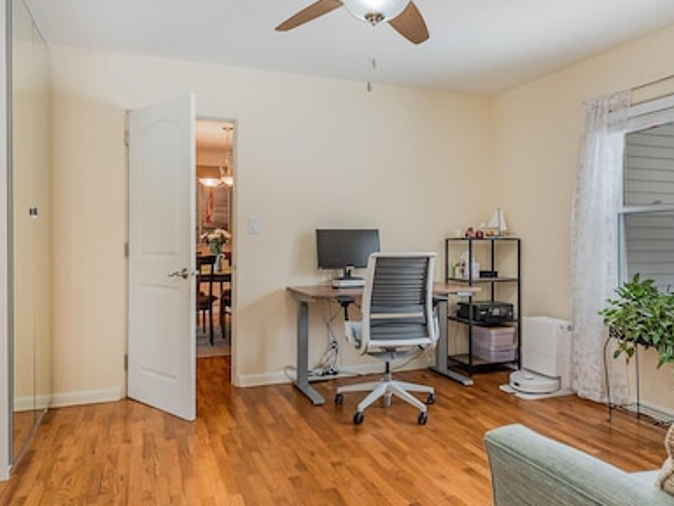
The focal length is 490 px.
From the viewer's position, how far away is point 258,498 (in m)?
2.18

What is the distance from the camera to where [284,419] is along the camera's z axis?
10.2ft

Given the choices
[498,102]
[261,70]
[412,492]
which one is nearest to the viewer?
[412,492]

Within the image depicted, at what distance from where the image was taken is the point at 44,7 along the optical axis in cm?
269

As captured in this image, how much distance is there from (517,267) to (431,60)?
6.33ft

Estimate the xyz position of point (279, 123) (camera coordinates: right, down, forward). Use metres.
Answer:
(-0.46, -1.03, 3.85)

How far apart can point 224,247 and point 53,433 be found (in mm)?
3733

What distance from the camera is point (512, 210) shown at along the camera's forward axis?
4.38 meters

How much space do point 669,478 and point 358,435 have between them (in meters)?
2.17

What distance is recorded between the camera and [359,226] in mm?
4126

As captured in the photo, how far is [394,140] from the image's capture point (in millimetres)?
4228

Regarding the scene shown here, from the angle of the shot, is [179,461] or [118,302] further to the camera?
[118,302]

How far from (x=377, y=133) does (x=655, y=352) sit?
2549 millimetres

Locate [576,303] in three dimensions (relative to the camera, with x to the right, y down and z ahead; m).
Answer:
(1.70, 0.35, 3.54)

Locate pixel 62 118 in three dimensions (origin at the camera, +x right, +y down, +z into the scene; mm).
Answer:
(-1873, -922, 3274)

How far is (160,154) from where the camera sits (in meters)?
3.23

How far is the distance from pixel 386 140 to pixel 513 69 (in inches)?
44.9

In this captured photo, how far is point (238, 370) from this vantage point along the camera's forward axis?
3.79 m

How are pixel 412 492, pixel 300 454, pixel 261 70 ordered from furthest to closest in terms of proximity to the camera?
pixel 261 70 > pixel 300 454 > pixel 412 492

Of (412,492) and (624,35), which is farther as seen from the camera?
(624,35)

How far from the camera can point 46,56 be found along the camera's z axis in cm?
312

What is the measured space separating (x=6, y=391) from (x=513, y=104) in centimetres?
420
